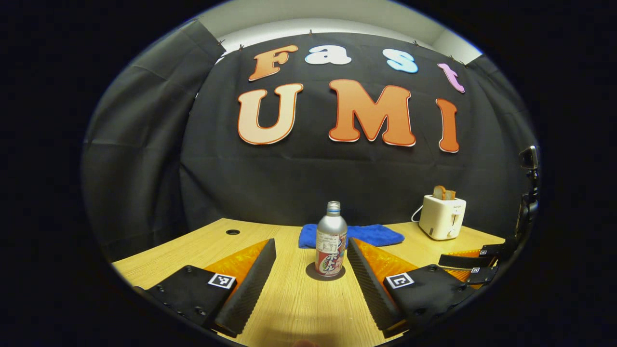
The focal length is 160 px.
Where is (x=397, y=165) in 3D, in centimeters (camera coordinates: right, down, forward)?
(33.0, -4.2, 49.7)

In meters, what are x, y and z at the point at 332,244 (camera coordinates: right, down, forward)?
(0.040, 0.127, 0.227)

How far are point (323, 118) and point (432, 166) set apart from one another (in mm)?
508

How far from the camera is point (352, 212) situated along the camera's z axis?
52.8 cm

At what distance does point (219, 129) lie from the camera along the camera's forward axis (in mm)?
542

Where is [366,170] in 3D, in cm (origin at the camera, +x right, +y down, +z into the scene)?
(20.2, -1.9, 50.5)

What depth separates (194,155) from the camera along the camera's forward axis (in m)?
0.539

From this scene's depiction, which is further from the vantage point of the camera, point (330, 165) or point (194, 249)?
point (330, 165)

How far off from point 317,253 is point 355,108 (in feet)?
1.698

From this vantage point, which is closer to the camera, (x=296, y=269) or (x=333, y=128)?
(x=296, y=269)

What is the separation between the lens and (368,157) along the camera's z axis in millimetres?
498

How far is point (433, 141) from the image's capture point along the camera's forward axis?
471mm

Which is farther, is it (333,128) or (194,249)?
(333,128)

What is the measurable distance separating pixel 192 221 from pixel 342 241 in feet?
2.320

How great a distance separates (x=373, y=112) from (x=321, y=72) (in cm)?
29.4

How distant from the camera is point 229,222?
524 mm

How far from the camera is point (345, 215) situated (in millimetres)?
530

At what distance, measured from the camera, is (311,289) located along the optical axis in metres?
0.198

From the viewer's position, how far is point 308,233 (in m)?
0.427

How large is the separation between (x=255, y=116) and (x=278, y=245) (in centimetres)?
51.7

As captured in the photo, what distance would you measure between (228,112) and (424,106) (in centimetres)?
84.5
